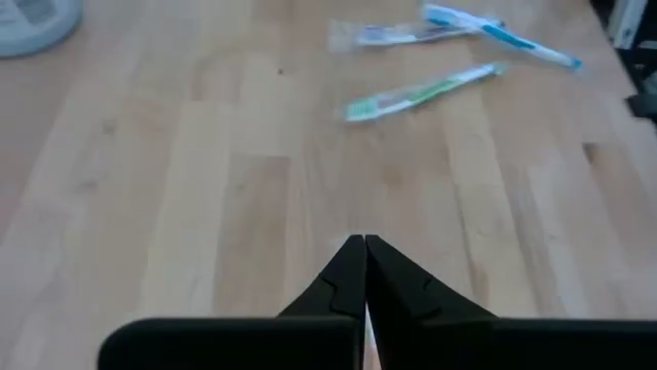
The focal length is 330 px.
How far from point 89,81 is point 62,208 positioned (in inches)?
4.37

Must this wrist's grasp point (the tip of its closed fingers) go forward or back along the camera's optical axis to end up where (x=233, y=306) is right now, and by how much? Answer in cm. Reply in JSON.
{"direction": "forward", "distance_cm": 10.2}

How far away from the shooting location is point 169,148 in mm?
253

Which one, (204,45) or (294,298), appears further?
(204,45)

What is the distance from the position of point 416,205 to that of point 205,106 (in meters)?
0.188

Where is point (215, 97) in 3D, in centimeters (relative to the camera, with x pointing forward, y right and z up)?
(27.9, -9.8, 7.6)

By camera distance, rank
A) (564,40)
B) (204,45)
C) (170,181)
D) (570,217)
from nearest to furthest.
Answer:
(170,181), (570,217), (204,45), (564,40)

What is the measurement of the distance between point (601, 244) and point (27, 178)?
1.430 feet

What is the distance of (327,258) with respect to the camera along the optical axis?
23.4 cm

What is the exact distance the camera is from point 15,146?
0.780 ft

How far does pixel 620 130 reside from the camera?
1.067ft

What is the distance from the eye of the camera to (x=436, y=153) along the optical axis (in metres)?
0.283

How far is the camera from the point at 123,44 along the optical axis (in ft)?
0.949

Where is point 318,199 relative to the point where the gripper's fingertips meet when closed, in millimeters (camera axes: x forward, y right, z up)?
(142, -19, 10)

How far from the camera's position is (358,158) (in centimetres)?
27.1

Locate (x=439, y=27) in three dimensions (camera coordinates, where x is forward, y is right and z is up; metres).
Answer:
(0.354, 0.116, 0.172)

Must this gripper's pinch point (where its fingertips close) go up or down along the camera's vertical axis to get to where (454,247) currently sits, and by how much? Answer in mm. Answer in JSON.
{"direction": "down", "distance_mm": 25}

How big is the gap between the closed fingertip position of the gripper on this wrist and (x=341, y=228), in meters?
0.135

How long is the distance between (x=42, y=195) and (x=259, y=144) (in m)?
0.152

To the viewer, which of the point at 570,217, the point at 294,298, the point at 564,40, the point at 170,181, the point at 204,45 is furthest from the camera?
the point at 564,40

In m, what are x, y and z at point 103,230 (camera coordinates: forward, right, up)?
(0.222, -0.153, -0.029)

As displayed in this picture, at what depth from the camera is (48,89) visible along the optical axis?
26.1 centimetres

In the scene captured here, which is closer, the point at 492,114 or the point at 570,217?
the point at 570,217

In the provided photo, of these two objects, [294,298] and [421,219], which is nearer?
[294,298]

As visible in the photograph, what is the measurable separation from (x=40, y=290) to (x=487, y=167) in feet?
1.092

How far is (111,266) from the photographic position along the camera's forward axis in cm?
21.3

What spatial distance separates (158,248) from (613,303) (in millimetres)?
331
